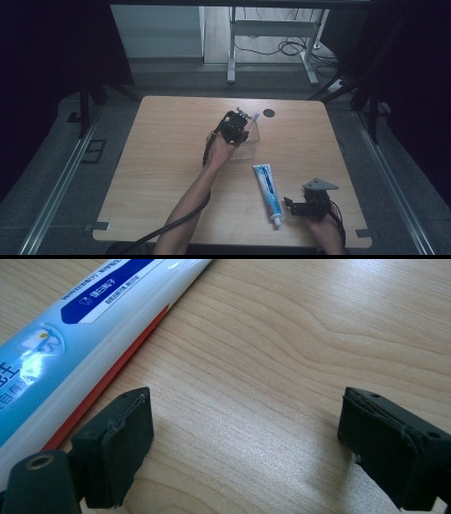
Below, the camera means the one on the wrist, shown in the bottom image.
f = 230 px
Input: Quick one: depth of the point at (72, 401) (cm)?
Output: 9.0 centimeters
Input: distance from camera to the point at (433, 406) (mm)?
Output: 109 millimeters
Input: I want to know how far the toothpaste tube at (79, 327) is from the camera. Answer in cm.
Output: 9.3 centimeters
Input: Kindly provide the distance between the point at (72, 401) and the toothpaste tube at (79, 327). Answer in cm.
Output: 3.0 centimeters
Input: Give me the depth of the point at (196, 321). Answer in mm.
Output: 136 millimeters
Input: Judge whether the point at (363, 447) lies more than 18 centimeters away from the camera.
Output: Nope
